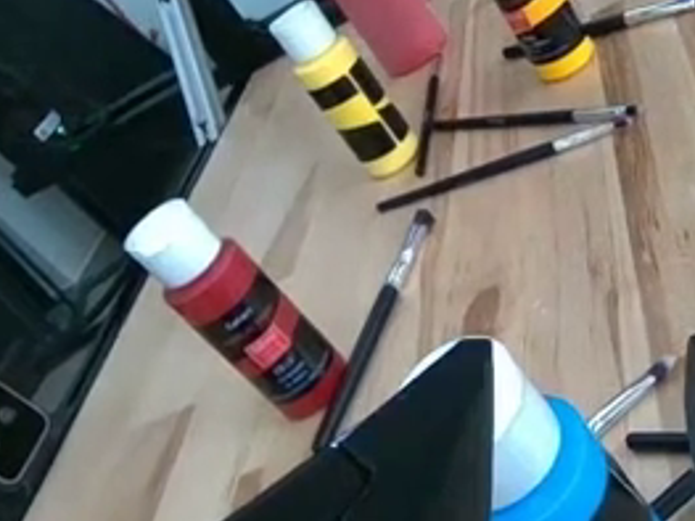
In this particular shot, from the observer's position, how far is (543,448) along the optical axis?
163mm

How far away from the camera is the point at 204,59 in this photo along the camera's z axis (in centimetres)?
76.2

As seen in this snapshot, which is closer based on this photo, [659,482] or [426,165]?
[659,482]

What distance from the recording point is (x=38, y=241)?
9.390ft

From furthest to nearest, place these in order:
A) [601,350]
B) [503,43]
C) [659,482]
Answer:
[503,43] > [601,350] > [659,482]

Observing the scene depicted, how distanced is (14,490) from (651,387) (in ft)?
1.081

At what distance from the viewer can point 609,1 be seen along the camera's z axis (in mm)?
478

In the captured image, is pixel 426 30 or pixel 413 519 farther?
pixel 426 30

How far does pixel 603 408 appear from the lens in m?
0.269

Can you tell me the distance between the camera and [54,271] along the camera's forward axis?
9.514 ft

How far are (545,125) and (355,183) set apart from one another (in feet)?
0.418

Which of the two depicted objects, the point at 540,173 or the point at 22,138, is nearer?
the point at 540,173

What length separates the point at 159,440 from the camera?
0.428 meters

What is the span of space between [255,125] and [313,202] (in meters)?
0.190

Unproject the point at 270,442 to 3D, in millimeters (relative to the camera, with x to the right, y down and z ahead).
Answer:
(-29, 75, 371)

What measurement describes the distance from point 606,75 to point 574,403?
0.208 m

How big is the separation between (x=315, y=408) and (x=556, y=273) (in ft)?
0.370

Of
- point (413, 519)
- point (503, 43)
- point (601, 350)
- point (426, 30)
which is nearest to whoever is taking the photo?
point (413, 519)

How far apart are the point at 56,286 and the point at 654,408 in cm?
282.0

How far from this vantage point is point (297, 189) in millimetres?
547

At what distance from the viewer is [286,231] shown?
51.2 cm

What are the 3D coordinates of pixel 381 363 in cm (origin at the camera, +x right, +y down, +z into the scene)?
(1.6, 4.3, 36.4)

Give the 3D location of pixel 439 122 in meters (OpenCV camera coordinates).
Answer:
(0.054, -0.079, 0.486)
